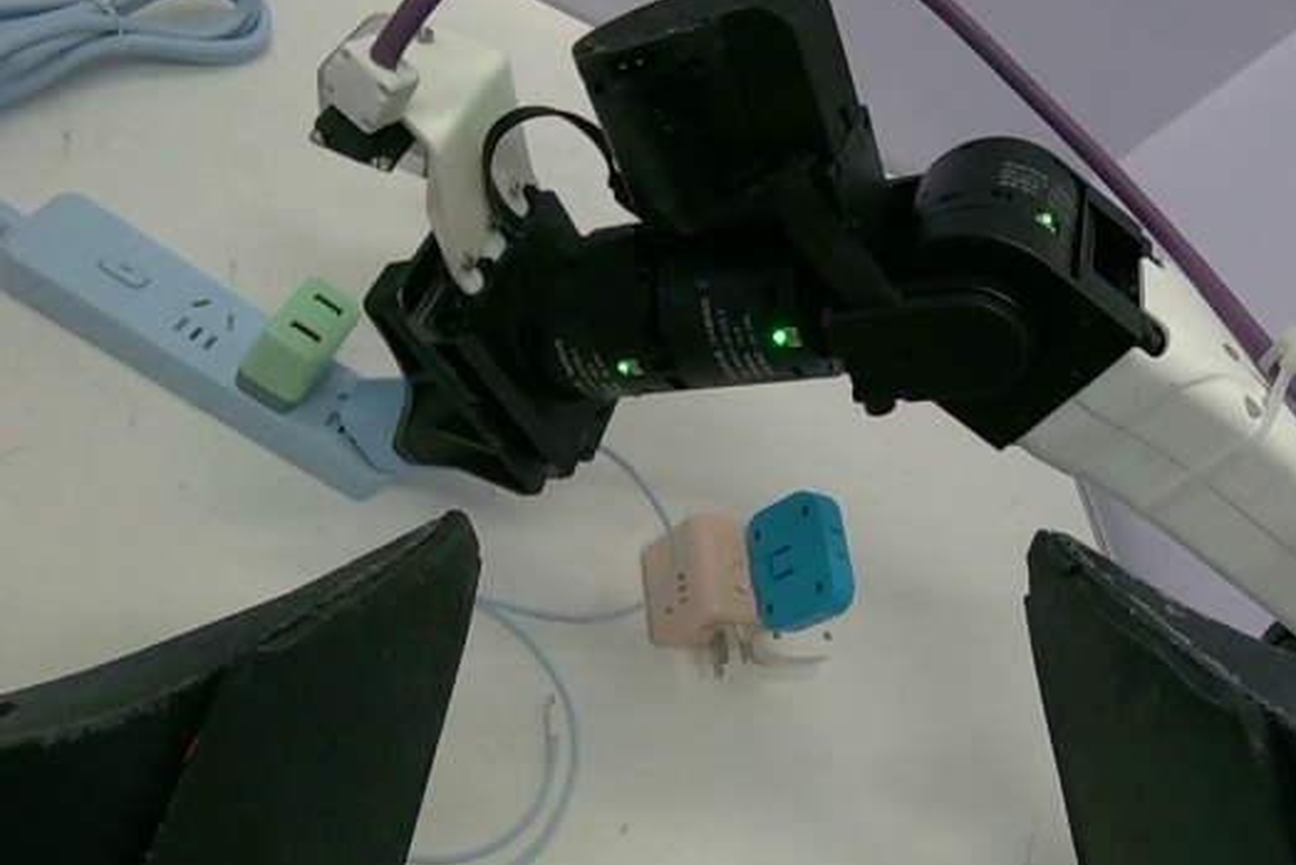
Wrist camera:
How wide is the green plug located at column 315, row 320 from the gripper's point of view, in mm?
27mm
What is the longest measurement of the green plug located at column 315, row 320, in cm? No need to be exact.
6cm
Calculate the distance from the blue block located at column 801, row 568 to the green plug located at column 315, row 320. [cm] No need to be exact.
25cm
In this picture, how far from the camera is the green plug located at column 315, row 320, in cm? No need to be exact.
40cm
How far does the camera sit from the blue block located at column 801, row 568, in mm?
486mm
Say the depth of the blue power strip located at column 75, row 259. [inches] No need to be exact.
15in
